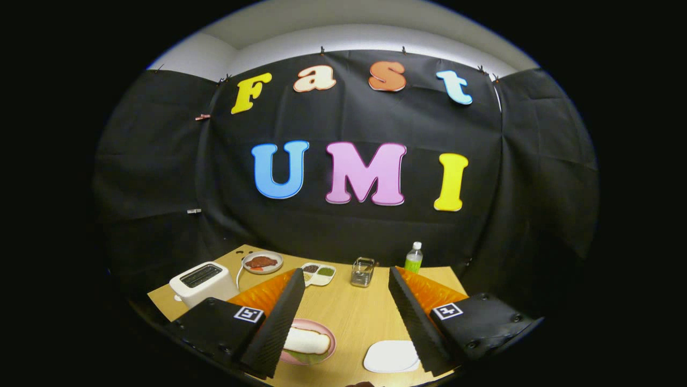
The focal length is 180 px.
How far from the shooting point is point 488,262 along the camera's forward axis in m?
0.661

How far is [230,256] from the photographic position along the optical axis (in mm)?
760

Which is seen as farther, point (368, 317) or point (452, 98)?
point (452, 98)

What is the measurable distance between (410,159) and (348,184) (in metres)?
0.308

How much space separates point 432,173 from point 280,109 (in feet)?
2.825

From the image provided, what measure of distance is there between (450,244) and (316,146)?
0.863m

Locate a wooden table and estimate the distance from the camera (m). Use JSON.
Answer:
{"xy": [354, 314], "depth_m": 0.449}

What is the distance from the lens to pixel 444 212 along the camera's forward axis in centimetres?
74.5

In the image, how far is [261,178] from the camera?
849mm

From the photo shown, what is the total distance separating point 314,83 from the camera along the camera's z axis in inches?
29.02

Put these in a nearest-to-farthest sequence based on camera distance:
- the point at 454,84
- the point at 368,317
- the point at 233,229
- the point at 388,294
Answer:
the point at 368,317
the point at 388,294
the point at 454,84
the point at 233,229

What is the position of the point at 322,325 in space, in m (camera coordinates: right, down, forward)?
(-0.072, 0.394, 0.360)

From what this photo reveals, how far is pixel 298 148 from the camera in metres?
0.794

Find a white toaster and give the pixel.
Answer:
(202,282)

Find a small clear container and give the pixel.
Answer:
[363,271]

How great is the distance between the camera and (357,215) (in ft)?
2.630

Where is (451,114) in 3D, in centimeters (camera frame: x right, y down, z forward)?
(50.8, -48.4, 66.0)

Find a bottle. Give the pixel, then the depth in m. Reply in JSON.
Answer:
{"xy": [414, 258], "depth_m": 0.560}

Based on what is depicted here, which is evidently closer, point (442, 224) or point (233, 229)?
point (442, 224)

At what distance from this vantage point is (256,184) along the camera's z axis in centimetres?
86.0

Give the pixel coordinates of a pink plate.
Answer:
[333,341]

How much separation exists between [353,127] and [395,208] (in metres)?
0.469

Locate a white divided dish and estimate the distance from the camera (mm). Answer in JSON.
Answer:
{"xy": [319, 273], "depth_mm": 667}
